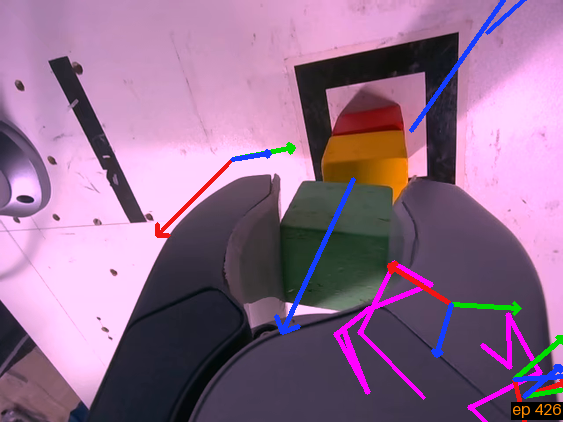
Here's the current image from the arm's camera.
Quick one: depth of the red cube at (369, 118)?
~8.3 inches
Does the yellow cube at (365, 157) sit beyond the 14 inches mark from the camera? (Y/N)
N
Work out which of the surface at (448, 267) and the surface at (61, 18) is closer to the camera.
the surface at (448, 267)
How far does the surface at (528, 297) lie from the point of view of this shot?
~2.4 inches
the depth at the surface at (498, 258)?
~2.7 inches
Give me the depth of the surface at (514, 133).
~8.3 inches
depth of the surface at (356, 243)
~4.2 inches
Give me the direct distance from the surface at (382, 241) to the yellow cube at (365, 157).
~2.8 inches
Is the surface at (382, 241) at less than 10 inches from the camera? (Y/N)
Y
